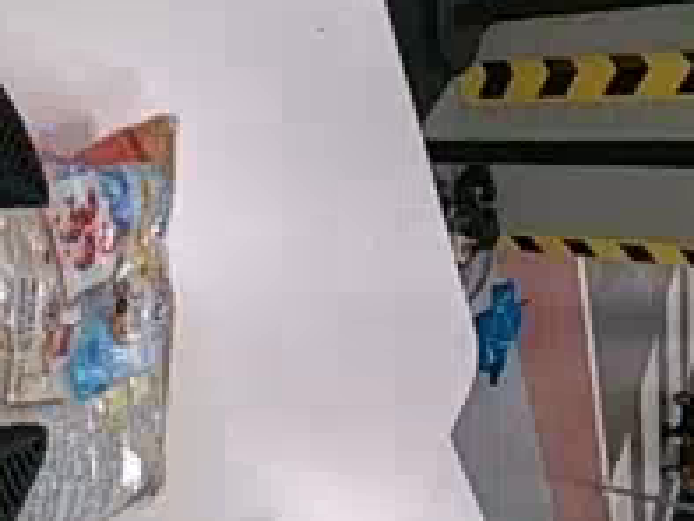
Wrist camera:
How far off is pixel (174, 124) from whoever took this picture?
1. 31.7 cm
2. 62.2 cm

1

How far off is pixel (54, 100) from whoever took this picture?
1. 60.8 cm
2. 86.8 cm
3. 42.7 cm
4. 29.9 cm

4

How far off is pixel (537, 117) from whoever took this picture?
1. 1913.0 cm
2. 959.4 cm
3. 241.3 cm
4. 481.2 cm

3

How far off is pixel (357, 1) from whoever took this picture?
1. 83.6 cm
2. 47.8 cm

2

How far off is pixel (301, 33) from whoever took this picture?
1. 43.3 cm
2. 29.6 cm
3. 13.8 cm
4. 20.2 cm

1

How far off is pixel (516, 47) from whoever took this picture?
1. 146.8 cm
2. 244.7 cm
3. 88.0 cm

2

